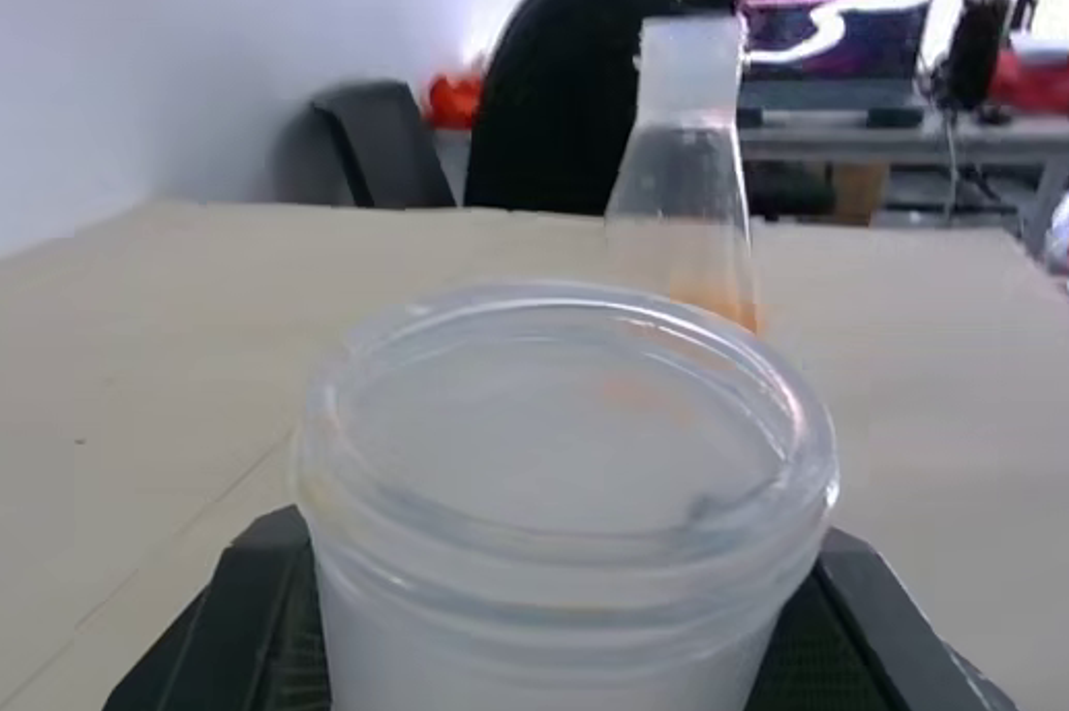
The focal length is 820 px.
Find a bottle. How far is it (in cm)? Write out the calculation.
Position in the image: (685, 147)
Edge pixels: (618, 179), (740, 173)
Apparent size = √((740 − 618)² + (179 − 173)²) = 122 px
Physical size ≈ 4.2 cm
Depth = focal length × physical size / apparent size = 820 × 4.2 / 122 = 28.2 cm
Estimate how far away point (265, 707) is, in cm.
6.1
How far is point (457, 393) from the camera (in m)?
0.086
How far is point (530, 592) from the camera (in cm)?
6.3
